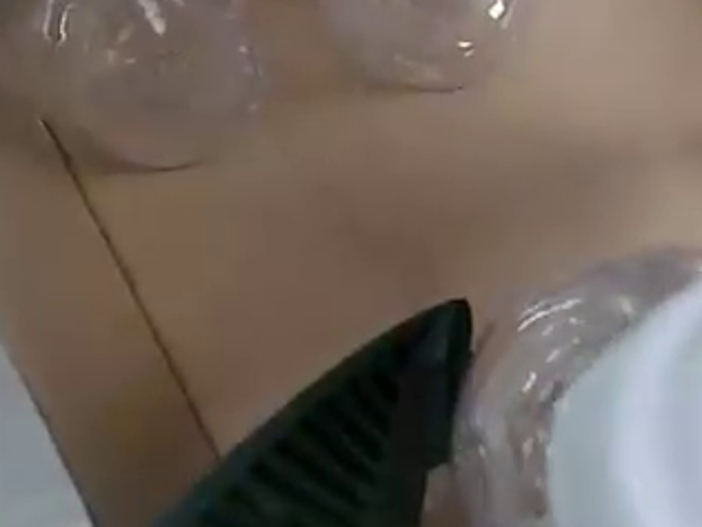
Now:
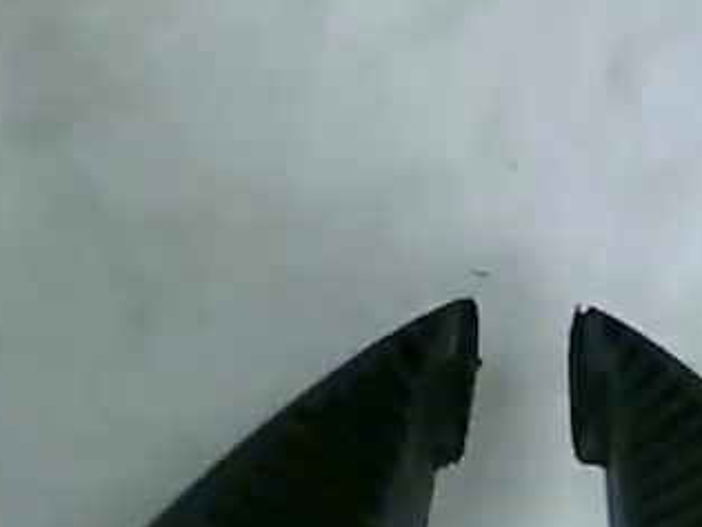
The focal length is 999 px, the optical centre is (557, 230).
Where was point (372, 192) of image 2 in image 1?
out of view
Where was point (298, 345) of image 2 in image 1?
out of view
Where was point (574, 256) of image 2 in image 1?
out of view
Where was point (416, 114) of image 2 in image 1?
out of view
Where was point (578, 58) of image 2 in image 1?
out of view
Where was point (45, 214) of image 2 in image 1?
out of view
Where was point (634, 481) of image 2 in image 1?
on the gripper
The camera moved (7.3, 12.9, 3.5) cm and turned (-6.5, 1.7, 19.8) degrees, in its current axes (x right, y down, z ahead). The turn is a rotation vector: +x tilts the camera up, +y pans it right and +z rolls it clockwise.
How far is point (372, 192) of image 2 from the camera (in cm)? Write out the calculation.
Same point in image 1: out of view, so can't triangulate
Estimated depth ~ 14.9 cm
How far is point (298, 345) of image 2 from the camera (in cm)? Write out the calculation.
Same point in image 1: out of view, so can't triangulate
Estimated depth ~ 14.6 cm
